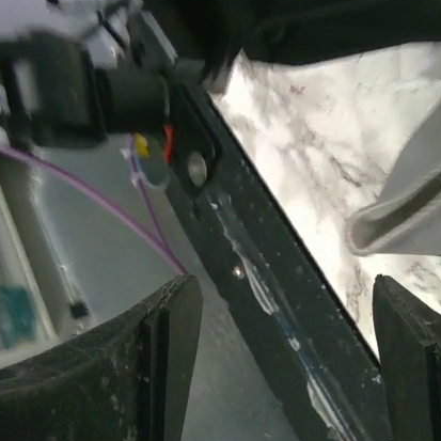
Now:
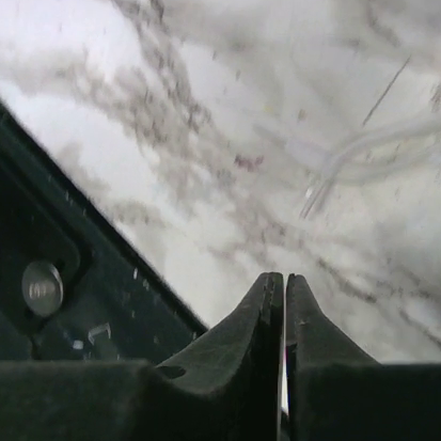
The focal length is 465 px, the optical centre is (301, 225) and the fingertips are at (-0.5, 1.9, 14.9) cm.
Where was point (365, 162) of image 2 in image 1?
[357, 89]
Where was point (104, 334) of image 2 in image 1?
[227, 200]
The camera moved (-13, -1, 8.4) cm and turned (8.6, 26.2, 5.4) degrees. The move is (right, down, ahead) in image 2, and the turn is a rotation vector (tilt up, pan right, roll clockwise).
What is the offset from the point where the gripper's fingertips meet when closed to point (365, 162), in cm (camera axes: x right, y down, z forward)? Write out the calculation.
In image 1: (357, 89)
Lens distortion: small
Corrected for the turn = (357, 89) rotated by (-8.6, -26.2, -5.4) degrees = (129, 163)
Disparity in x = 129 − 365 = -236 px
Pixels from centre = 129 − 301 = -172 px
Depth = (focal length × move right − pixels from centre × move ahead) ÷ disparity = (465 × (-13) − (-172) × 8.4) ÷ (-236) = (-6045 − (-1444.8)) ÷ (-236) = -4600.2 ÷ (-236) = 19.5 cm
Right of the camera = (x − centre x) × depth ÷ focal length = (365 − 301) × 19.5 ÷ 465 = 2.7 cm
Down from the camera = (y − centre y) × depth ÷ focal length = (162 − 225) × 19.5 ÷ 465 = -2.6 cm
Offset = (right, down, depth) − fingertips = (2.7, -2.6, 19.5) − (-0.5, 1.9, 14.9) = (3.2, -4.5, 4.6) cm
Would the fingertips close on that exact spot? no
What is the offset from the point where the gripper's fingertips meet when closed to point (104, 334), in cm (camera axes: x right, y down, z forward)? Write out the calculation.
In image 1: (227, 200)
Lens distortion: small
Corrected for the turn = (227, 200) rotated by (-8.6, -26.2, -5.4) degrees = (-28, 294)
Disparity in x = -28 − 104 = -132 px
Pixels from centre = -28 − 301 = -329 px
Depth = (focal length × move right − pixels from centre × move ahead) ÷ disparity = (465 × (-13) − (-329) × 8.4) ÷ (-132) = (-6045 − (-2763.6)) ÷ (-132) = -3281.4 ÷ (-132) = 24.9 cm
Right of the camera = (x − centre x) × depth ÷ focal length = (104 − 301) × 24.9 ÷ 465 = -10.5 cm
Down from the camera = (y − centre y) × depth ÷ focal length = (334 − 225) × 24.9 ÷ 465 = 5.8 cm
Offset = (right, down, depth) − fingertips = (-10.5, 5.8, 24.9) − (-0.5, 1.9, 14.9) = (-10.0, 3.9, 10.0) cm
Would the fingertips close on that exact spot? no
